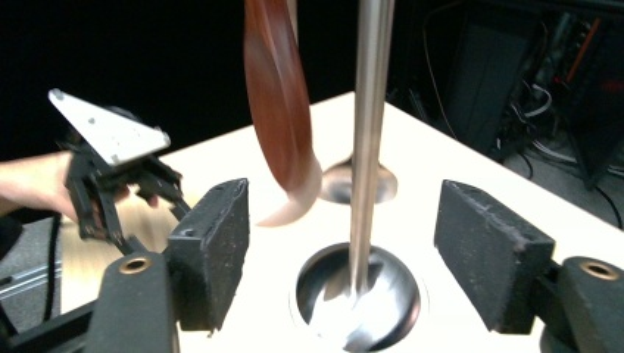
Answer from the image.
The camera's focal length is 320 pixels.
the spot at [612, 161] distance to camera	112.4 centimeters
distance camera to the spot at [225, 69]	116.0 centimeters
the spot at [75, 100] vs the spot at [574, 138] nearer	the spot at [75, 100]
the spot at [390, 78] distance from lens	153.3 centimeters
